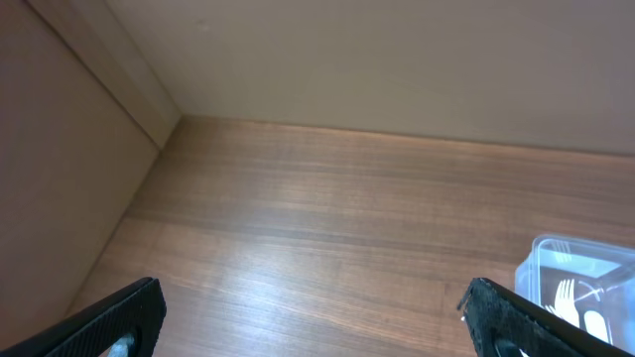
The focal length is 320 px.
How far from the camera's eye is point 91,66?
0.57 m

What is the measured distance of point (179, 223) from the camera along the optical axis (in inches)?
25.31

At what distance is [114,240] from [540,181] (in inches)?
32.04

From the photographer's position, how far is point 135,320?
0.264ft

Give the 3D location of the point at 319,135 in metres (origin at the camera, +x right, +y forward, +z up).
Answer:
(0.004, 0.699, 0.096)

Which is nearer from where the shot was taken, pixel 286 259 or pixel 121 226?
pixel 286 259

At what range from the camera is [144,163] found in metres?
0.72

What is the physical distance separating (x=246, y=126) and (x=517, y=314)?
0.73m

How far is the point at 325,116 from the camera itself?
2.202 feet

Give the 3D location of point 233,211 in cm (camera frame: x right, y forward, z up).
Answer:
(-16.6, 63.4, -6.3)

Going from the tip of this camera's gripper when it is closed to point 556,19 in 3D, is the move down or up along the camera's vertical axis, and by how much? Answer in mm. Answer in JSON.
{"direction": "up", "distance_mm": 232}

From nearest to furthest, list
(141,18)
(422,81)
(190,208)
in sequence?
1. (422,81)
2. (141,18)
3. (190,208)

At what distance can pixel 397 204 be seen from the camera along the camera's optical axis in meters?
0.58

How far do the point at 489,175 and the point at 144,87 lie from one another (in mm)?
717

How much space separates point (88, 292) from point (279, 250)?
37.1 centimetres

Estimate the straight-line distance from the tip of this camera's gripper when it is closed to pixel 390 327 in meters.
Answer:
0.44

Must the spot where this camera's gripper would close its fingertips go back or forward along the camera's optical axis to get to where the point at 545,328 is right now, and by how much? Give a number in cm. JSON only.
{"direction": "back", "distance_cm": 3.1}

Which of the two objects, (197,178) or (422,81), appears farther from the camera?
(197,178)

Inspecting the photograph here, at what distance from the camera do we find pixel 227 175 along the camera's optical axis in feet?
2.25

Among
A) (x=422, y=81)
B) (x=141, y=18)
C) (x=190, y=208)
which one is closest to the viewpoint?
(x=422, y=81)

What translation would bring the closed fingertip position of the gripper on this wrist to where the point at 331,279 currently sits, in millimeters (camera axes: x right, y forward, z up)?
(24, 436, -131)

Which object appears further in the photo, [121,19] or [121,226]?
[121,226]

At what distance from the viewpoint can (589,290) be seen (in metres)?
0.45

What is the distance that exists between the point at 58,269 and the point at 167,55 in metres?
0.44

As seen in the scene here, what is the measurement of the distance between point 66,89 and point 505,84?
0.71 meters

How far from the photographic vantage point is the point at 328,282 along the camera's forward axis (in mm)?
529

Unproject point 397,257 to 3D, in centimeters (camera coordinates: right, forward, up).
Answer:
(13.1, 53.1, -12.8)
